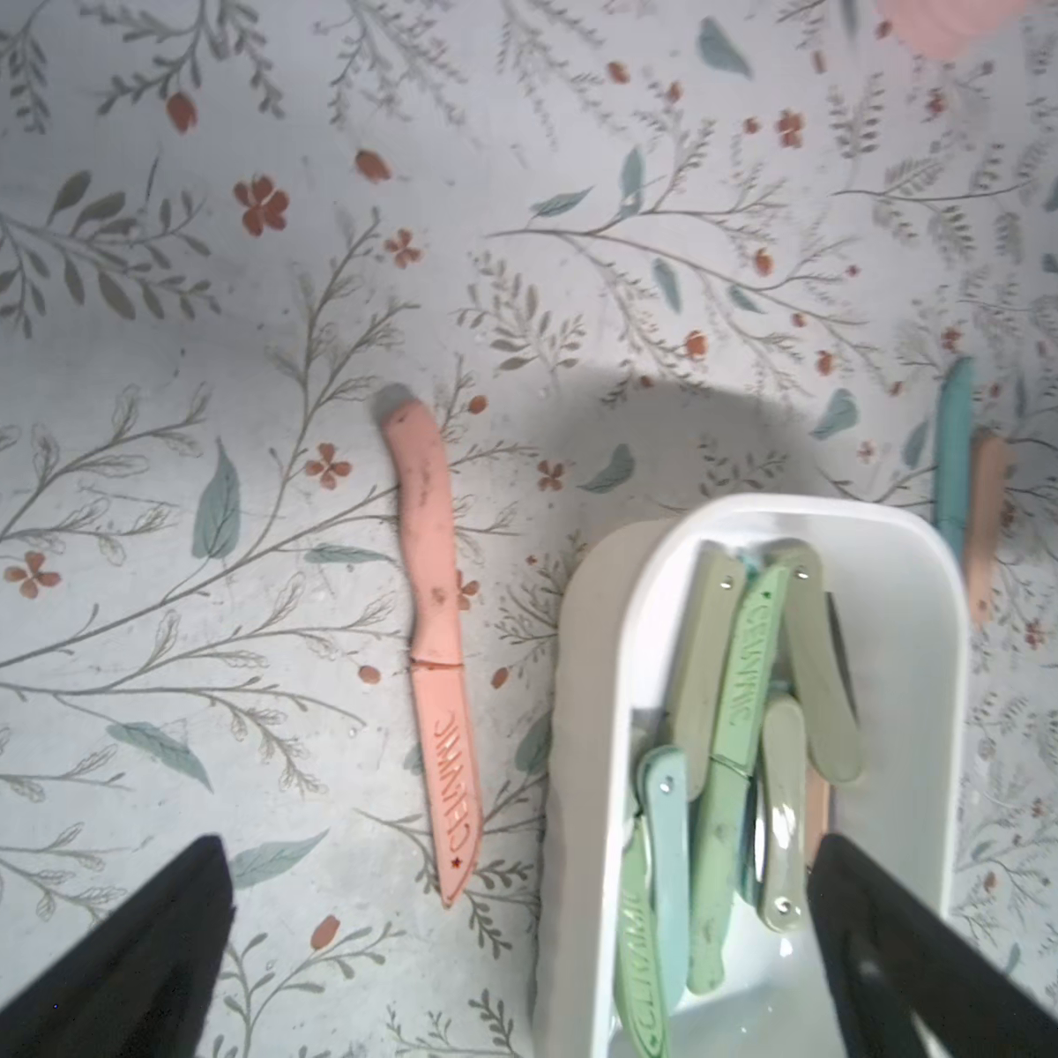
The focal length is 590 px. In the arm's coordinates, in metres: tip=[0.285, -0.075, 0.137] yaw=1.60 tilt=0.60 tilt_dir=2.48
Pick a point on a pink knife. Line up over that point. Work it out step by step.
Pink knife: at (436, 659)
Going straight down, the gripper lands at: (377, 674)
Gap right in the picture ≈ 0.019 m
Gap up in the picture ≈ 0.004 m
Picture right, in the arm's axes = (cos(yaw), sin(yaw)) = (cos(1.60), sin(1.60)) = (-0.029, 1.000)
Picture up, in the arm's axes = (-sin(yaw), cos(yaw)) = (-1.000, -0.029)
Move = gap right × picture right + gap up × picture up = 0.019 × (-0.029, 1.000) + 0.004 × (-1.000, -0.029) = (-0.005, 0.019) m
New position = tip + move = (0.285, -0.075) + (-0.005, 0.019) = (0.280, -0.056) m
Length of the move = √((-0.005)² + 0.019²) = 0.01965 m
Lined up to begin with (within 0.02 m)? 0.01965 < 0.02, so yes
